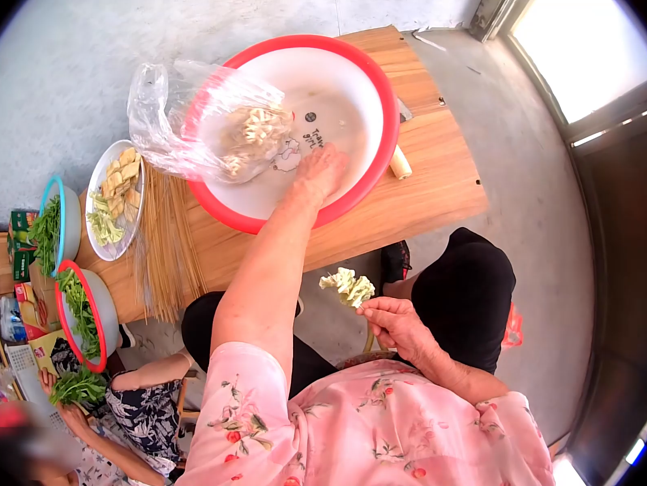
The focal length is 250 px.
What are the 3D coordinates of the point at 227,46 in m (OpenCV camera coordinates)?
(-0.295, -0.610, 0.551)

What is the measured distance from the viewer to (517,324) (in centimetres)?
54.7

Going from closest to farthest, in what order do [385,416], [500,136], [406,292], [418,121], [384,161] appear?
[385,416]
[384,161]
[418,121]
[406,292]
[500,136]

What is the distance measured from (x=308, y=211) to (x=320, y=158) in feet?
0.328

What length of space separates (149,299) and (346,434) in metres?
0.579

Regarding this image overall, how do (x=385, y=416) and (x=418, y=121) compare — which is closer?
(x=385, y=416)

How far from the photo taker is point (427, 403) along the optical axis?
232mm

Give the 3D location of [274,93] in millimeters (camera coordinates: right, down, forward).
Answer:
(-84, -257, 370)

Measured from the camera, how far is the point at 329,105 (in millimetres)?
445

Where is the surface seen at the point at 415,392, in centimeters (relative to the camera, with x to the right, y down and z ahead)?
(11.5, 18.6, 25.4)

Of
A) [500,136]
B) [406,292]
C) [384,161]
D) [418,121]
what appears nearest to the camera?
[384,161]

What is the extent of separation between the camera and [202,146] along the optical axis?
1.225ft

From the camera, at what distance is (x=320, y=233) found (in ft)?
1.522

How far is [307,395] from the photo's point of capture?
0.355 meters

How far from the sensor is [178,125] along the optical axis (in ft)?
1.127

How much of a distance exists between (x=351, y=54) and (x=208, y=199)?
34.0 centimetres

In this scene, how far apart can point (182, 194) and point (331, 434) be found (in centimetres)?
54.5

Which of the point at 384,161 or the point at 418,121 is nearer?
the point at 384,161

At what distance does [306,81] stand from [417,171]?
28.8cm

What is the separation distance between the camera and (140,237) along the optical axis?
1.685 ft

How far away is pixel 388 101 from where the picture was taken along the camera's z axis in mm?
324

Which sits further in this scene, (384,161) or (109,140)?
(109,140)

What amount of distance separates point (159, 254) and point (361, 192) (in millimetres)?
485
